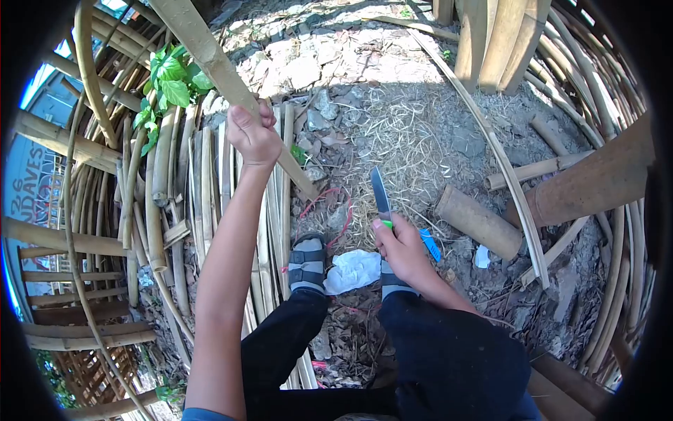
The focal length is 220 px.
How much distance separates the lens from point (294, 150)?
0.64 metres

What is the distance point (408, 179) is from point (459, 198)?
6.55 inches

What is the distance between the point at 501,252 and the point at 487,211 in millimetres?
116

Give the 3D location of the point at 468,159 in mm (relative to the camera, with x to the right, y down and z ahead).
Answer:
(395, -164, 525)

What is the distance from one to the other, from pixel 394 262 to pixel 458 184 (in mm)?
383

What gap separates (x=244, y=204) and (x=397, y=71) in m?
0.73

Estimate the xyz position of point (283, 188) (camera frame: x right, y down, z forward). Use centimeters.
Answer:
(-14.8, -8.0, 62.7)

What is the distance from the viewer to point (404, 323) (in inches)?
12.23

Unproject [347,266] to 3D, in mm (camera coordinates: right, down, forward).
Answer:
(37, 134, 556)

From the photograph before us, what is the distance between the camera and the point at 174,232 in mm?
646

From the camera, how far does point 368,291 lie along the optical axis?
0.57 meters

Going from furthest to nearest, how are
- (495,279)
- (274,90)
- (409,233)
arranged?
(274,90) → (495,279) → (409,233)

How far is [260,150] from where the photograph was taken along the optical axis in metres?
0.28

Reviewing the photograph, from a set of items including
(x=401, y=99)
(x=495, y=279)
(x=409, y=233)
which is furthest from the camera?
(x=401, y=99)

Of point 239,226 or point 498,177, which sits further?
point 498,177

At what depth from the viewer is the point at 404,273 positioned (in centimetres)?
29.3

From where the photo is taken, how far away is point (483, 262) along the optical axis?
1.541 ft

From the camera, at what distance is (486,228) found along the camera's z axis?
0.43 meters

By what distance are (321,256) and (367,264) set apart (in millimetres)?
125

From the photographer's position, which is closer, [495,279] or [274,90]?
[495,279]

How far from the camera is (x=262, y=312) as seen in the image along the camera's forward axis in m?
0.57

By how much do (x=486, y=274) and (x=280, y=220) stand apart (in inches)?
24.39

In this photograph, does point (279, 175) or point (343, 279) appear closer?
point (343, 279)
